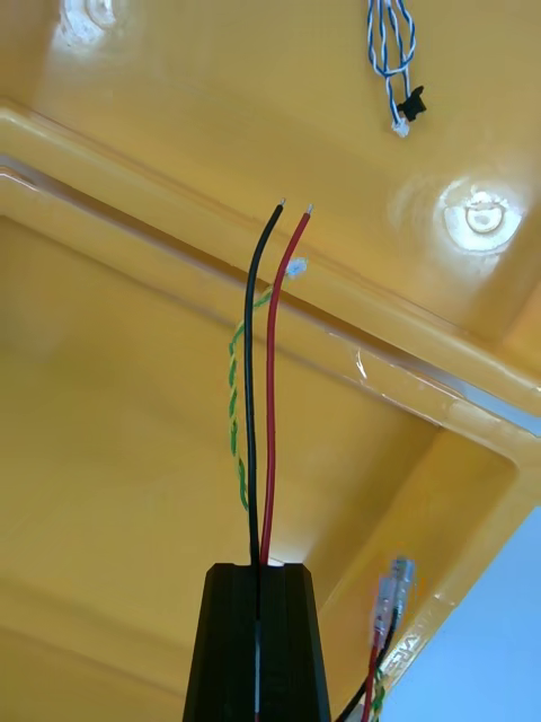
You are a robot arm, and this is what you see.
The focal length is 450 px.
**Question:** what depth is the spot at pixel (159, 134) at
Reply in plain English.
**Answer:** It's roughly 0.218 metres from the lens.

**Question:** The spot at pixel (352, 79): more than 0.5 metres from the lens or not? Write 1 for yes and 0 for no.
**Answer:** 0

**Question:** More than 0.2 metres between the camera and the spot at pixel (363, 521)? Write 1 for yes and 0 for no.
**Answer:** 1

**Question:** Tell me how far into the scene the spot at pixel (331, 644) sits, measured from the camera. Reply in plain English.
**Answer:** About 0.278 metres.

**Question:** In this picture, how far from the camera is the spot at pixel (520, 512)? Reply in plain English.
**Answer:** Depth: 0.202 metres.

